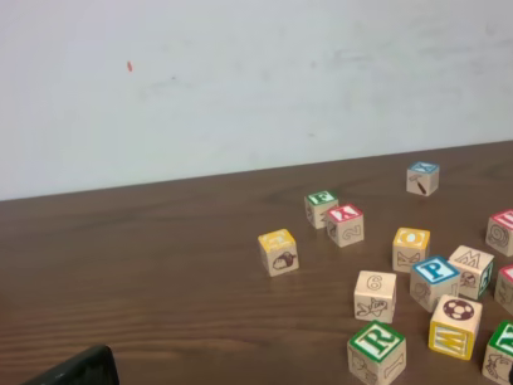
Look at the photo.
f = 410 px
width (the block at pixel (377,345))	4.3 cm.
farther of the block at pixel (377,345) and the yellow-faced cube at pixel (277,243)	The yellow-faced cube.
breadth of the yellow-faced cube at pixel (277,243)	3.3 cm.
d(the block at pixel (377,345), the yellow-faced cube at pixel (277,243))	15.2 cm.
